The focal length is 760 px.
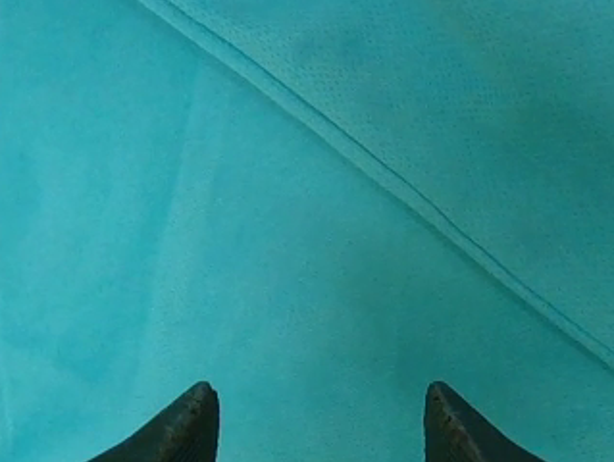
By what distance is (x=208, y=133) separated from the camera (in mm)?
205

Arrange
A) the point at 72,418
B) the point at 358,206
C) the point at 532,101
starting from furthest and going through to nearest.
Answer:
the point at 72,418 → the point at 358,206 → the point at 532,101

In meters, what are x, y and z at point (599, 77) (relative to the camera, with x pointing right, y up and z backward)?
(0.063, 0.033, -0.165)

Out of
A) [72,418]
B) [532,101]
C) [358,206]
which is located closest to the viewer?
[532,101]

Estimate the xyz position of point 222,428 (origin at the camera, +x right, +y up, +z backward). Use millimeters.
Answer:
(-24, -57, -215)

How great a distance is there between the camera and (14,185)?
0.760ft

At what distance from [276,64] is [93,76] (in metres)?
0.056

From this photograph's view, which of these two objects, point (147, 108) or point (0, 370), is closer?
point (147, 108)

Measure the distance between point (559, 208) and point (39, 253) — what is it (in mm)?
151

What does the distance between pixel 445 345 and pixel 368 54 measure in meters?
0.073

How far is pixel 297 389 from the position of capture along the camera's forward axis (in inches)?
8.05

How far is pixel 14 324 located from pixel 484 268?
0.148 metres

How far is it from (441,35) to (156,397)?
128 mm

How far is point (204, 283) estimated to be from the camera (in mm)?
211

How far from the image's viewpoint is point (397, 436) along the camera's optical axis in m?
0.195

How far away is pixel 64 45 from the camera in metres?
0.218

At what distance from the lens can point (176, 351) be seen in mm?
217

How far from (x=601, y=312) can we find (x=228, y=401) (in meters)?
0.104

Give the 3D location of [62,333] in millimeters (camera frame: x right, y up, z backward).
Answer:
(-75, -32, -232)

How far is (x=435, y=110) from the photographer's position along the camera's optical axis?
0.180m

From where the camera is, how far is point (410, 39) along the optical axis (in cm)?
18.0

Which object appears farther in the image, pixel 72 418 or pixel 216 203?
pixel 72 418

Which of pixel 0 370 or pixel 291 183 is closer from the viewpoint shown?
pixel 291 183
